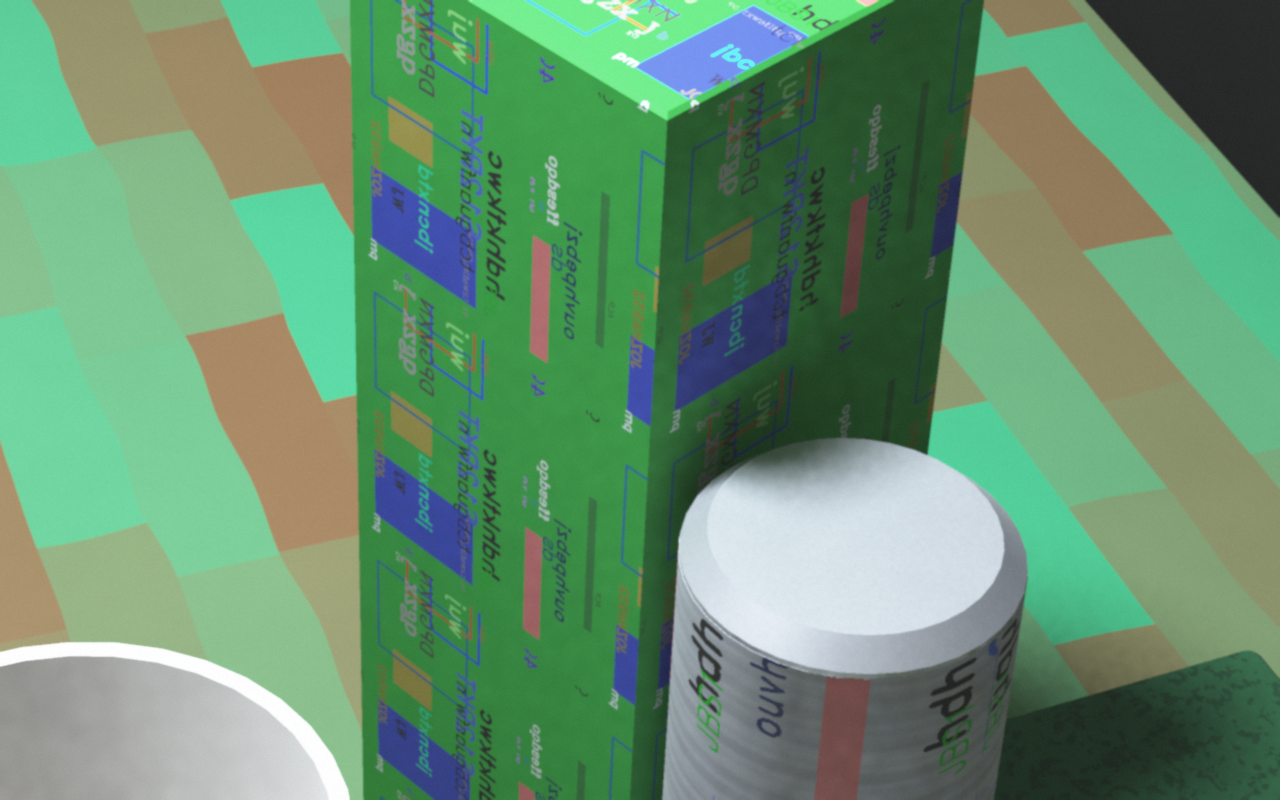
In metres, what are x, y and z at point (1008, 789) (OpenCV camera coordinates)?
(0.067, 0.071, 0.608)

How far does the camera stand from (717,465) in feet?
1.729

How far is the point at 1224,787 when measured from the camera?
610 millimetres

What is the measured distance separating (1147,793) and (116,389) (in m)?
0.254

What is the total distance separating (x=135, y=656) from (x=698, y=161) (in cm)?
12.9

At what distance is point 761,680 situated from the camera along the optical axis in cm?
49.0

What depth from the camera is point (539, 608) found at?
0.553m

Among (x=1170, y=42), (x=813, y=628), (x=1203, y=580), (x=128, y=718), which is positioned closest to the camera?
(x=813, y=628)

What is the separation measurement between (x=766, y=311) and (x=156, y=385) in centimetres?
25.3

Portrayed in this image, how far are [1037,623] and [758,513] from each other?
0.638ft

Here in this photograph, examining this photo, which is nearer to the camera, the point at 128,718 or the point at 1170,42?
the point at 128,718

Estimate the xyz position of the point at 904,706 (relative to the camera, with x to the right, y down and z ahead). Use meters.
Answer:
(0.039, 0.045, 0.488)

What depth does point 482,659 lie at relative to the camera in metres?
0.574

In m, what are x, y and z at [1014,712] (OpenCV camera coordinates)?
(0.075, 0.063, 0.664)

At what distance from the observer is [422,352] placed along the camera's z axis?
0.545 metres

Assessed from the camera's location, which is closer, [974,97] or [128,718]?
[128,718]

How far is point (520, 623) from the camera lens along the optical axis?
56.0cm

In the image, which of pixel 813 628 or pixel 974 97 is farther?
pixel 974 97

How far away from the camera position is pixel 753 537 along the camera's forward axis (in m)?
0.499

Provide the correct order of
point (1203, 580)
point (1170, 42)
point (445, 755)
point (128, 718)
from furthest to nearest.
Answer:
point (1170, 42) → point (1203, 580) → point (445, 755) → point (128, 718)

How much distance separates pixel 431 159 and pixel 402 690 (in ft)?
0.397

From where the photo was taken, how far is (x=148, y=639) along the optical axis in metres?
0.671

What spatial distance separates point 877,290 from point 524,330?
0.059 m
